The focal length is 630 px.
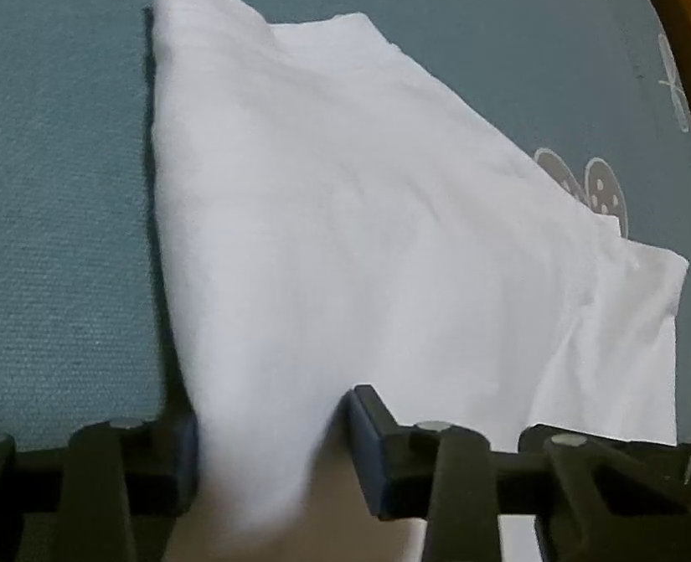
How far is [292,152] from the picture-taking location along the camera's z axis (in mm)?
161

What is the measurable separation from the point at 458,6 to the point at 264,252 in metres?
0.184

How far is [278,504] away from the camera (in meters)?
0.141

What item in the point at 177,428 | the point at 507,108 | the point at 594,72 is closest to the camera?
the point at 177,428

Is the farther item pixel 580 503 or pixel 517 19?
pixel 517 19

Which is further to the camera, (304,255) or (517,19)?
(517,19)

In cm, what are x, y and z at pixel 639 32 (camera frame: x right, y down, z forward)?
(28.4, -22.8, 50.9)

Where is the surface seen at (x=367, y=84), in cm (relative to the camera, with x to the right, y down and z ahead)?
(0.8, -6.3, 19.5)

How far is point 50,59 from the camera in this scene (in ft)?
0.415

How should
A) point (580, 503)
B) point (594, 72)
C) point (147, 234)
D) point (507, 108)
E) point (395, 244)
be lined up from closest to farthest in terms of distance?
point (580, 503) < point (147, 234) < point (395, 244) < point (507, 108) < point (594, 72)

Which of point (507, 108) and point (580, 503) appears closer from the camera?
point (580, 503)

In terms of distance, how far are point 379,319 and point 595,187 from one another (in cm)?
20.8

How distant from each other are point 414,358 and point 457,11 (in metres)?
0.172

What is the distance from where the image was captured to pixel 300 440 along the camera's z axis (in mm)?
146

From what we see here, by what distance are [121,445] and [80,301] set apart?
37 millimetres

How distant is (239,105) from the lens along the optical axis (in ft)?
0.498

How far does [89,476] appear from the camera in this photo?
0.085 m

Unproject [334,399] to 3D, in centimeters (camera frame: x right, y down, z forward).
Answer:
(-0.2, 3.0, 15.5)

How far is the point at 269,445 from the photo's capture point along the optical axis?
13.9 cm

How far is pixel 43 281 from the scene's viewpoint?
0.117 meters

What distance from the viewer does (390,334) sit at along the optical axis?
0.173 m

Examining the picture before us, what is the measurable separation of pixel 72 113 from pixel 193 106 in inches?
1.17

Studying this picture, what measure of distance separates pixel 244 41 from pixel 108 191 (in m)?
0.060
